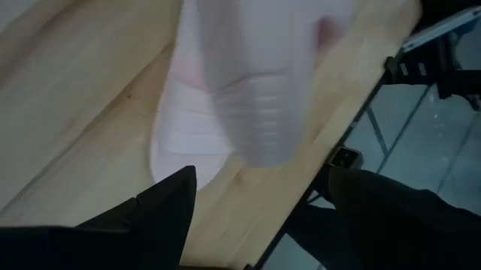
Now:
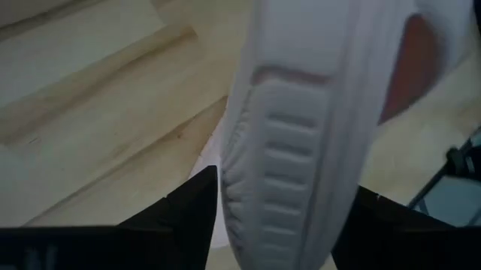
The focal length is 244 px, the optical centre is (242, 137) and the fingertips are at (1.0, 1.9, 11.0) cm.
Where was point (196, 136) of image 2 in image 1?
[147, 93]
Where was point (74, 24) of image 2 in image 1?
out of view
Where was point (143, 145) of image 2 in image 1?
[94, 114]
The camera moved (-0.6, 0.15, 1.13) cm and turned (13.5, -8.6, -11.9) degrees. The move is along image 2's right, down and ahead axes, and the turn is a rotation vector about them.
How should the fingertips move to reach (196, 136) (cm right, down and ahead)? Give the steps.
Same point in image 1: (147, 93)
Lens distortion: small
Without the rotation = (147, 93) rotated by (-13.5, 8.6, 11.9) degrees = (193, 138)
Disparity in x = 193 - 196 = -3 px, too small to triangulate
Depth ~ 26.7 cm
Right of the camera = (x - centre x) * depth / focal length = (196 - 242) * 26.7 / 244 = -5.0 cm
Down from the camera = (y - centre y) * depth / focal length = (136 - 137) * 26.7 / 244 = -0.1 cm
From the fingertips = (right, down, depth) - fingertips = (-5.0, -0.1, 26.7) - (1.0, 1.9, 11.0) = (-6.0, -2.0, 15.7) cm
Between the fingers? no
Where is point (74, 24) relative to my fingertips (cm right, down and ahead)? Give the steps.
Same point in image 1: out of view, so can't triangulate
Depth ~ 21.4 cm
Right of the camera ~ -14.9 cm
Down from the camera ~ -10.1 cm
From the fingertips = (right, down, depth) - fingertips = (-14.9, -10.1, 21.4) - (1.0, 1.9, 11.0) = (-15.9, -12.0, 10.4) cm
Between the fingers? no
